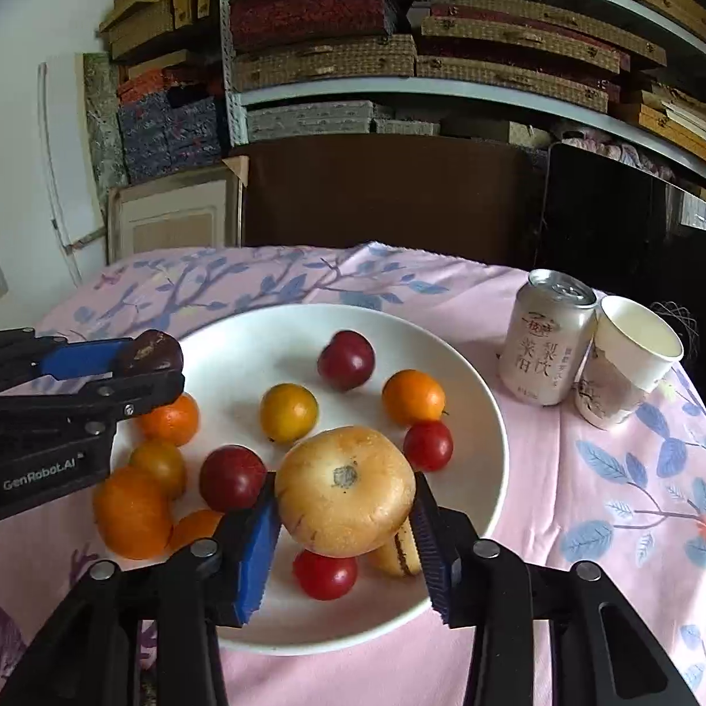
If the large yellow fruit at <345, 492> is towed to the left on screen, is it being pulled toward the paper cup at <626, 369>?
no
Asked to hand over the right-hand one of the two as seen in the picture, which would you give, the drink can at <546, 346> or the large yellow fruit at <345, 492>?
the drink can
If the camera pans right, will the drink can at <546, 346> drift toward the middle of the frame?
yes
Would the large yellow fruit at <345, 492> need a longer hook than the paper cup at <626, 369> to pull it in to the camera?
no
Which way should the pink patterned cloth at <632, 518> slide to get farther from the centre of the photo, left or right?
right
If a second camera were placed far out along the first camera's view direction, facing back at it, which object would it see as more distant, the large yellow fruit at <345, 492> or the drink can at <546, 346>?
the large yellow fruit
